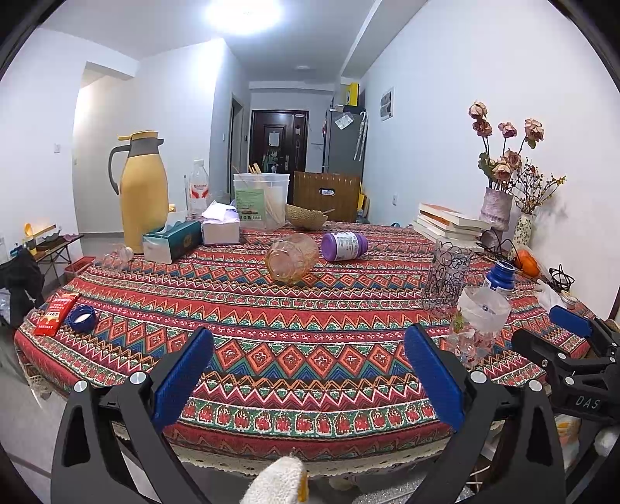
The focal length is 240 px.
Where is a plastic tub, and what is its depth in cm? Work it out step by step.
Position in the image: (261, 195)
Edge pixels: (261, 173), (261, 230)
Size in pixels = 230 - 173 = 57 px
True size: about 17.2 cm
Depth = focal length * true size / size in pixels = 240 * 17.2 / 57 = 72.4 cm
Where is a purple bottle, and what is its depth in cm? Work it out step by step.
Position in the image: (336, 245)
Edge pixels: (343, 232), (345, 260)
Size in pixels = sqrt((345 - 343)^2 + (260 - 232)^2) = 28 px
True size: about 6.1 cm
Depth = focal length * true size / size in pixels = 240 * 6.1 / 28 = 52.3 cm
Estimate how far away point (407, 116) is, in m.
1.65
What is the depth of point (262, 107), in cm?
416.7
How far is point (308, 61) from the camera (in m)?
2.75
